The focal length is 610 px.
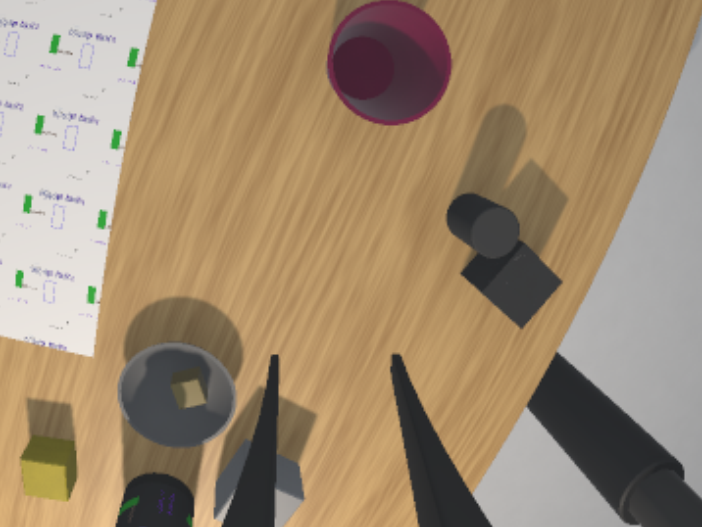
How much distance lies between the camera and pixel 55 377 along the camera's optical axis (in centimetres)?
45.1

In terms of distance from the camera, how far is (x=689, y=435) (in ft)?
5.415

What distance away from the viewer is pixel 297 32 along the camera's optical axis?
0.412 meters

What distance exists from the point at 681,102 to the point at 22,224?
147.5cm

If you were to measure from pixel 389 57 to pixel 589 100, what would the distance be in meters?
0.175

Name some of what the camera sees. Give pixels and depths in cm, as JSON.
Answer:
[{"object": "cube", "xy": [514, 283], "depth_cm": 44.2}, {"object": "cylinder", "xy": [483, 224], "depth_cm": 41.5}, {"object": "block", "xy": [189, 388], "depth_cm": 44.5}, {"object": "cup", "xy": [389, 61], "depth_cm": 42.5}]

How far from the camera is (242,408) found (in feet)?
1.595

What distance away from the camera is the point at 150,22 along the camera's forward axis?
1.284 feet

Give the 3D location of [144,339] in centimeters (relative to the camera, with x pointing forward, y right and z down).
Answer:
(45.6, -16.3, 6.1)

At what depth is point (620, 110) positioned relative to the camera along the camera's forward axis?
47.1 centimetres

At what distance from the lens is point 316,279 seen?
46.6cm

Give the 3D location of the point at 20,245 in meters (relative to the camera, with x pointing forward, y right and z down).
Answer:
(0.418, -0.254, -0.012)

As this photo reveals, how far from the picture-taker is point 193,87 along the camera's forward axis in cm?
41.0
